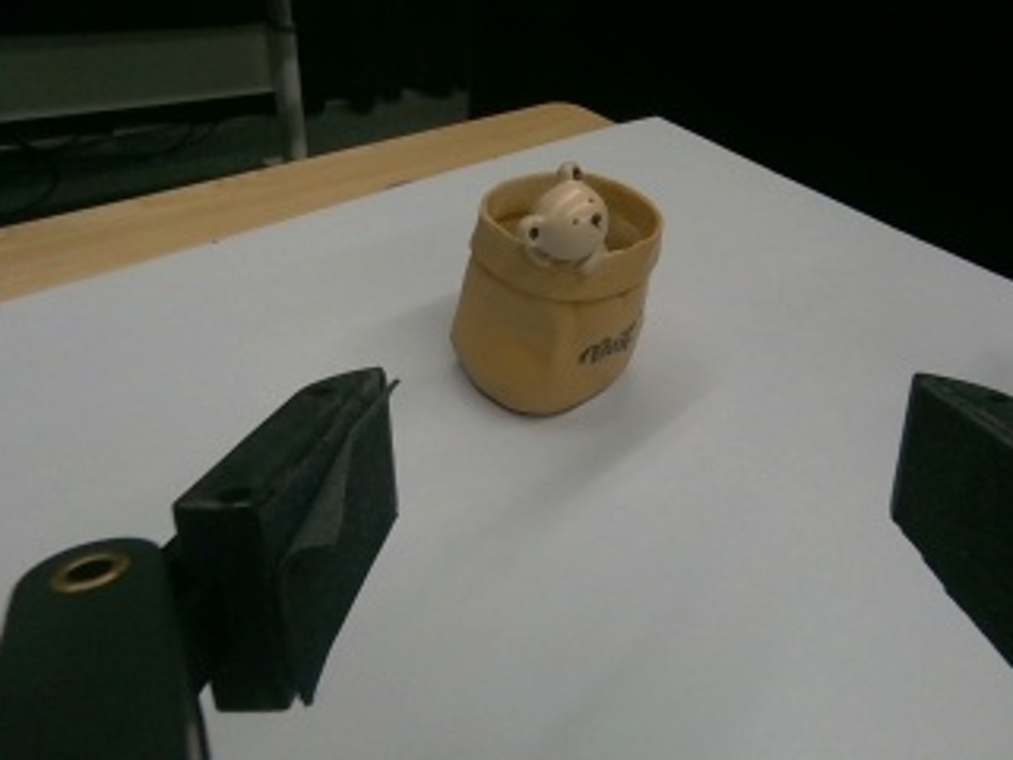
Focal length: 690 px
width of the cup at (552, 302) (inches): 3.0
